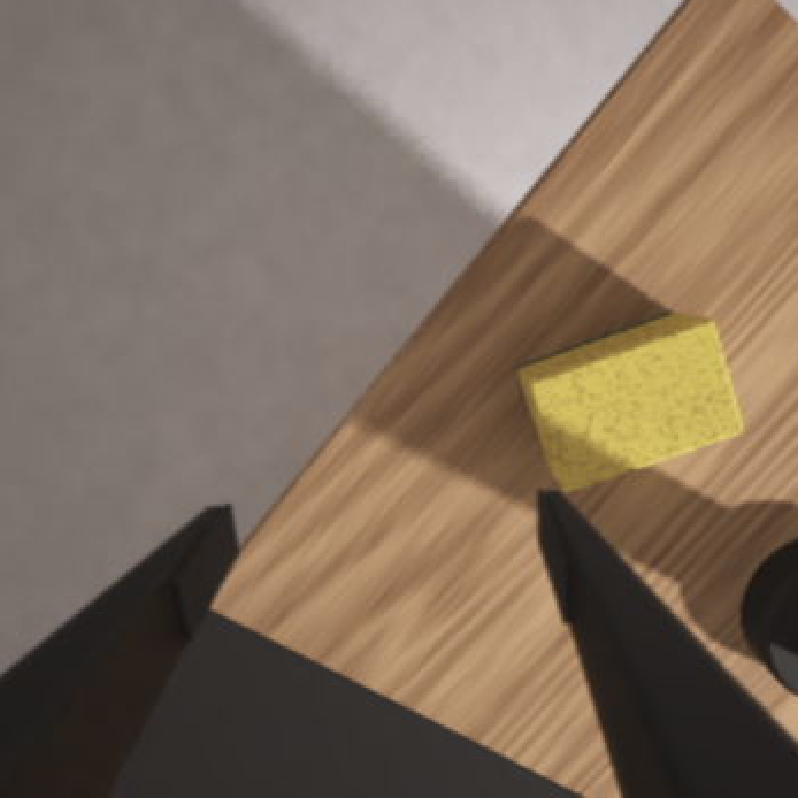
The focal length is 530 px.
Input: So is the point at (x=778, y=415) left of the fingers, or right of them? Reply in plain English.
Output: In the photo, the point at (x=778, y=415) is found to the right of the gripper.
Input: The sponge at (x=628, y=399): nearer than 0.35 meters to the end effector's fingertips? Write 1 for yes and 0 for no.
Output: 1
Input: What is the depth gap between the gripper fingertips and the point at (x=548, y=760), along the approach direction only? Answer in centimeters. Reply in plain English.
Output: The gripper's remaining advance to be level with the point at (x=548, y=760) is 15.4 centimeters.
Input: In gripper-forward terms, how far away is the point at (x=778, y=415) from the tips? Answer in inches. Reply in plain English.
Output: Counting only the direction the gripper points, the point at (x=778, y=415) is ahead of the jaw tips by 7.2 inches.
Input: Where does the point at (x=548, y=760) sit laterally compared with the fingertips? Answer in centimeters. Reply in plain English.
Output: The side-to-side move that centers the gripper on the point at (x=548, y=760) is 7.4 centimeters to the right.
